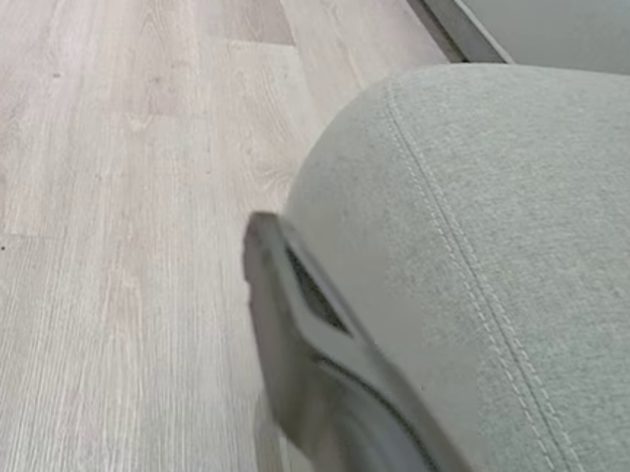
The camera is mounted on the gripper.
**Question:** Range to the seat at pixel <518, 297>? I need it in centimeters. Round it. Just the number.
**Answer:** 38

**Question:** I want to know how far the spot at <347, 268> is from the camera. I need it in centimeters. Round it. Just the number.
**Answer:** 47

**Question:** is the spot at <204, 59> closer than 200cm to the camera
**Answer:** yes

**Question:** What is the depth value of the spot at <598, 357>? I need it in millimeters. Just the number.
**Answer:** 346

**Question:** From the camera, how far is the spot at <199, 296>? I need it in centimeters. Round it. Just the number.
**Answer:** 82

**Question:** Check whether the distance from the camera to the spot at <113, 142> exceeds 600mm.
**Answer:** yes

